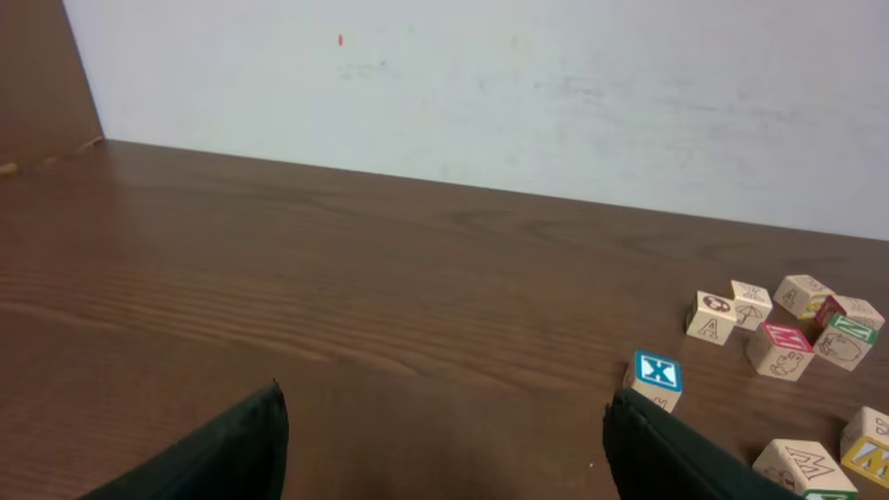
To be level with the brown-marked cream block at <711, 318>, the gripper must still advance 9.3 inches.
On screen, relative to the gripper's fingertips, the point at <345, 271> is higher.
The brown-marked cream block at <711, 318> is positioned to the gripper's right.
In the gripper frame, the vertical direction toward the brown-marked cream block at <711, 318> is down.
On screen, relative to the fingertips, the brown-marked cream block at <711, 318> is higher.
